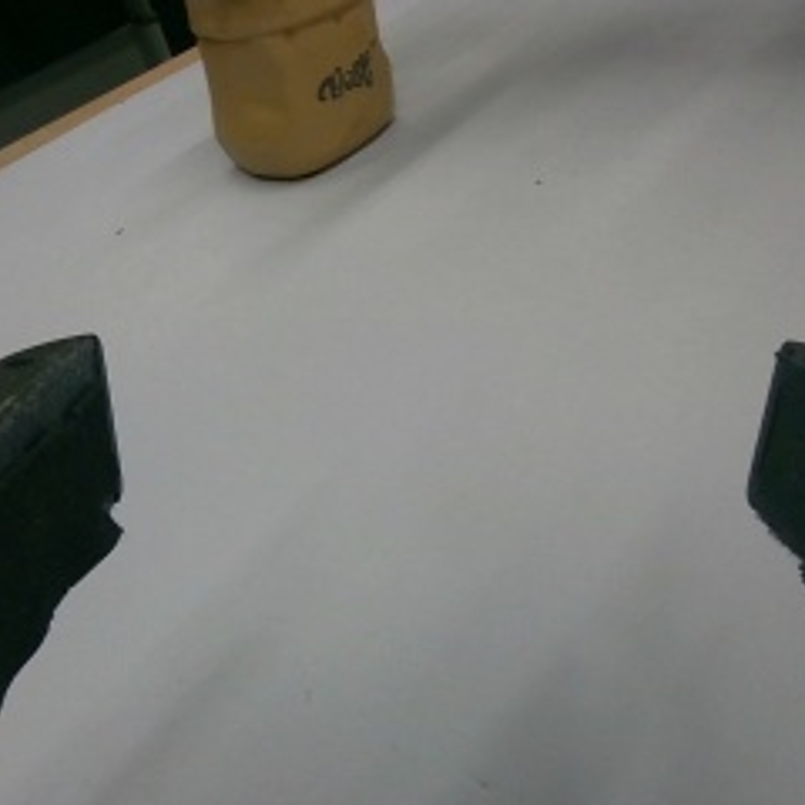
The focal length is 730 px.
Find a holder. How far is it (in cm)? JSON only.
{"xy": [293, 85], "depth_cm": 29.1}
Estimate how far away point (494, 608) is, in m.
0.15
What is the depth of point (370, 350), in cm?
22.3
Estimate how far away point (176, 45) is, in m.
1.71
